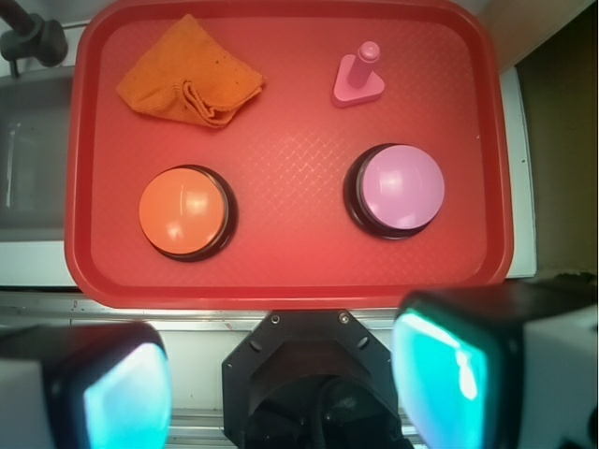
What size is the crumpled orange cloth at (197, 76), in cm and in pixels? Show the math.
True size: about 8.8 cm
Endpoints: (163, 118), (223, 47)
Size in pixels = sqrt((223 - 163)^2 + (118 - 47)^2) = 93 px
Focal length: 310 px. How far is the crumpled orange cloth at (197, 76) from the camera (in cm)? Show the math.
Depth = focal length * true size / size in pixels = 310 * 8.8 / 93 = 29.3 cm
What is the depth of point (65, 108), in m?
0.293
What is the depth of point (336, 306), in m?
0.271
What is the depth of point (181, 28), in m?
0.287
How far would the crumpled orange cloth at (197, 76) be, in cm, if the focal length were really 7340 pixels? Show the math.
Depth = focal length * true size / size in pixels = 7340 * 8.8 / 93 = 694.5 cm
